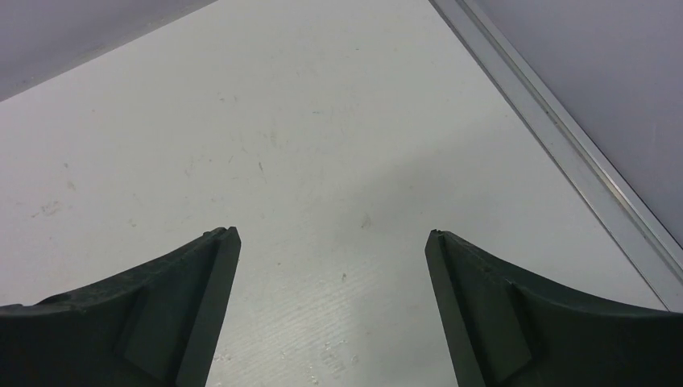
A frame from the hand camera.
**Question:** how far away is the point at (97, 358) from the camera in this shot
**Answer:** The point at (97, 358) appears at a camera distance of 63 millimetres.

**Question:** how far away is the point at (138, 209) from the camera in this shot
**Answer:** The point at (138, 209) appears at a camera distance of 384 millimetres.

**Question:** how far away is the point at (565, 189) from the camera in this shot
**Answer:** The point at (565, 189) appears at a camera distance of 313 millimetres.

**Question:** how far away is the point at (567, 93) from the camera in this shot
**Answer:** The point at (567, 93) appears at a camera distance of 365 millimetres.

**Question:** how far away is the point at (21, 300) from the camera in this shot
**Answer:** The point at (21, 300) appears at a camera distance of 368 millimetres.

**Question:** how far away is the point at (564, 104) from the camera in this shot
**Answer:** The point at (564, 104) appears at a camera distance of 373 millimetres.

